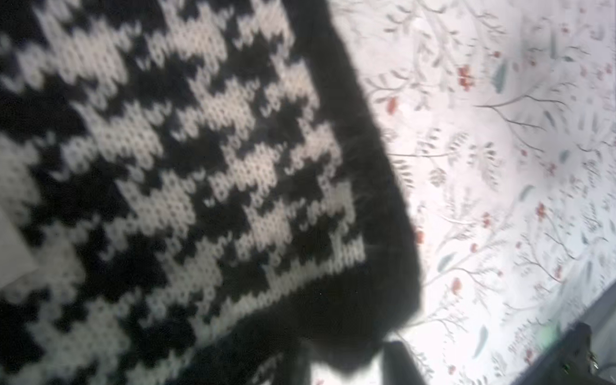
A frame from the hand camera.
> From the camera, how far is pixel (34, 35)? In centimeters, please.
10 centimeters
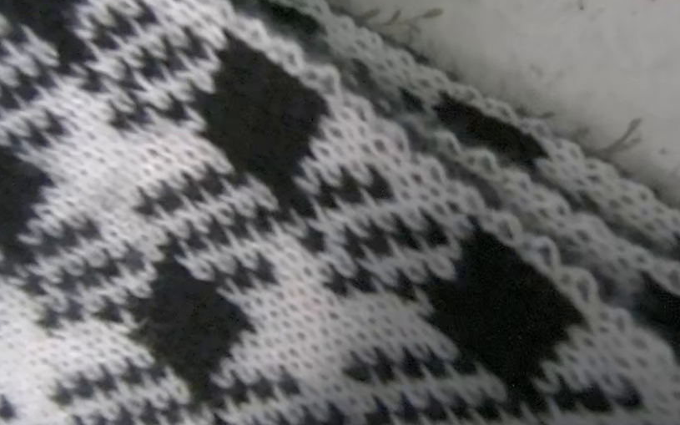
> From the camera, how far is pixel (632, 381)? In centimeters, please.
8 centimeters
